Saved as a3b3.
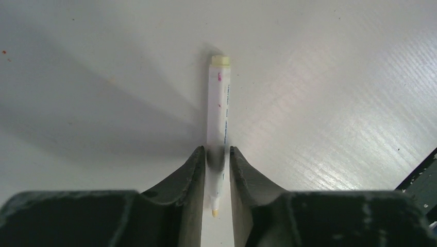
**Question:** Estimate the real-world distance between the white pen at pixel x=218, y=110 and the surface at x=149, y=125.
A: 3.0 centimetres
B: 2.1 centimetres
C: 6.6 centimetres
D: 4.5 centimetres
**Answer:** D

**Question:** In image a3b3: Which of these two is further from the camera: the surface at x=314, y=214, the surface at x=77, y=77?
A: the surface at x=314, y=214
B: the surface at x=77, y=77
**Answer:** B

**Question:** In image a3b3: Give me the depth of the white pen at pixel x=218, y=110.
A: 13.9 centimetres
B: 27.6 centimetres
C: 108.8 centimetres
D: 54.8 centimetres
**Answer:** A

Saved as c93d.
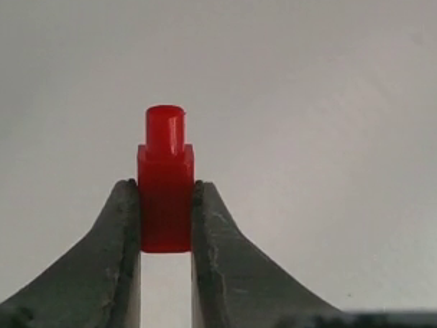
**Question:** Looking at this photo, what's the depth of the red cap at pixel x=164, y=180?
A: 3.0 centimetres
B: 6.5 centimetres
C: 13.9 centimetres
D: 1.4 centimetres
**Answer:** C

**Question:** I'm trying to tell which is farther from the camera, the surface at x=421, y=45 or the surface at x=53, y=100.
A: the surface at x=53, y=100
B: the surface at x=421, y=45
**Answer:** B

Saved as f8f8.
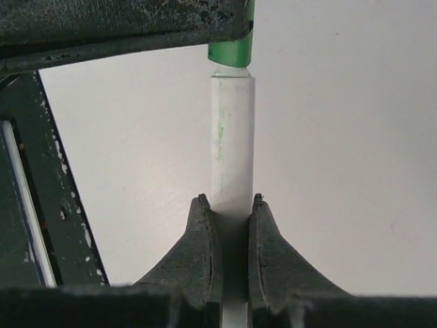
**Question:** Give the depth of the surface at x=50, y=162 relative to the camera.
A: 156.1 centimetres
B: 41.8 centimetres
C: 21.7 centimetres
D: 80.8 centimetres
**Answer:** B

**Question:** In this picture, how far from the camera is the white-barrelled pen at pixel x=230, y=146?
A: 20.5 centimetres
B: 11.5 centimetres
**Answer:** B

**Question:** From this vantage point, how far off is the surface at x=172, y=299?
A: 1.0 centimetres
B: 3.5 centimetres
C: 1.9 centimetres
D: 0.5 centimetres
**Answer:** B

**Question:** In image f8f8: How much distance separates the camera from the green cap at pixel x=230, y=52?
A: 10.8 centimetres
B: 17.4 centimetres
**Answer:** A

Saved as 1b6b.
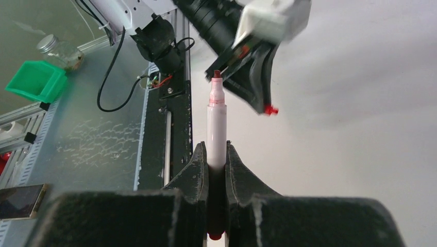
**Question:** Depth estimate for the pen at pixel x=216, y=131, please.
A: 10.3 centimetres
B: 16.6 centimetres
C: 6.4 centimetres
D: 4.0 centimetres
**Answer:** A

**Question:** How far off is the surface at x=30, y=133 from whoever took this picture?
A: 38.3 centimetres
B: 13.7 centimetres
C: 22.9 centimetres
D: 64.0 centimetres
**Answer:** D

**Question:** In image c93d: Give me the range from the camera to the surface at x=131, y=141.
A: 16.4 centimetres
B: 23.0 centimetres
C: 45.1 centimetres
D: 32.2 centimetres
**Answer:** B

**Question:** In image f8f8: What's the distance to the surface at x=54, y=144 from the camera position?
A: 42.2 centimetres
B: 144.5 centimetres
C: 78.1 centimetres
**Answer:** A

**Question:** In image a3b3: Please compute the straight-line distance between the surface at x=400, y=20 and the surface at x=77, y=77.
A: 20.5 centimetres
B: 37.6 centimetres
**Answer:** A

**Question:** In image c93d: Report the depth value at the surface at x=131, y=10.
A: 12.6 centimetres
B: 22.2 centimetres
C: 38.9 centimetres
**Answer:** B

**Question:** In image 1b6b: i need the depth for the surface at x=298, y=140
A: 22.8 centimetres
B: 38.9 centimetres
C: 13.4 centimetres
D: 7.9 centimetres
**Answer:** B

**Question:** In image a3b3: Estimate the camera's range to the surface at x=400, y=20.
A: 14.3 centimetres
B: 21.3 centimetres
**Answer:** A

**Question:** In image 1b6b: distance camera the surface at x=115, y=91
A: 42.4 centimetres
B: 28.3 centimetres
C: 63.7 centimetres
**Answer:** C

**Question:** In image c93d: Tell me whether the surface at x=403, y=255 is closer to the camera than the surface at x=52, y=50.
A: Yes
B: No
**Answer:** B

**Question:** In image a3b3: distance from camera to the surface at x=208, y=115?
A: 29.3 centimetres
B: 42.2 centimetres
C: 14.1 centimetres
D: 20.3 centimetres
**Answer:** C

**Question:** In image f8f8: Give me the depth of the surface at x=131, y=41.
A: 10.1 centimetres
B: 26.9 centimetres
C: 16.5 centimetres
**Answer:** A

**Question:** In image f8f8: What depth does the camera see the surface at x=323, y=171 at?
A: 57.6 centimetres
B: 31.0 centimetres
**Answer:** B

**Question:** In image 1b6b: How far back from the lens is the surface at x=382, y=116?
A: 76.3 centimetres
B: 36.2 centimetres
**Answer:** B

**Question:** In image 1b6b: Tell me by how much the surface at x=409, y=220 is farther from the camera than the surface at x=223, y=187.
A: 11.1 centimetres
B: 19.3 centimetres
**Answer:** B

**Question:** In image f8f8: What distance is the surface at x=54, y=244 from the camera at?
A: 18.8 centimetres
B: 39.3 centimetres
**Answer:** B

